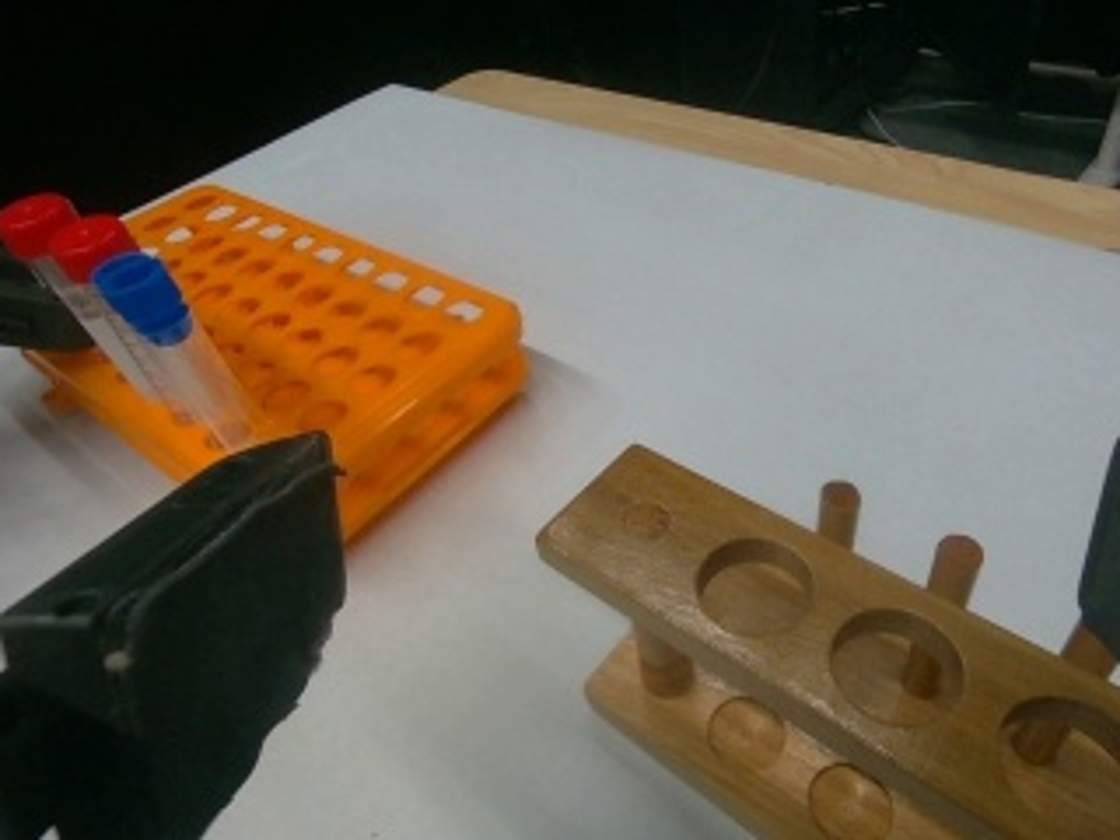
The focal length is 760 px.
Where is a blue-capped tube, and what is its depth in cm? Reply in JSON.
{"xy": [134, 285], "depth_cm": 19.3}
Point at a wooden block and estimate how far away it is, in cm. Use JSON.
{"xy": [796, 621], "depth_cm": 15.0}
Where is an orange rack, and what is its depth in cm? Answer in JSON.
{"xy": [372, 355], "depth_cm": 28.4}
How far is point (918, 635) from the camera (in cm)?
14.3
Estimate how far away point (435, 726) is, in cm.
22.7
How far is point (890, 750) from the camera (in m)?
0.124
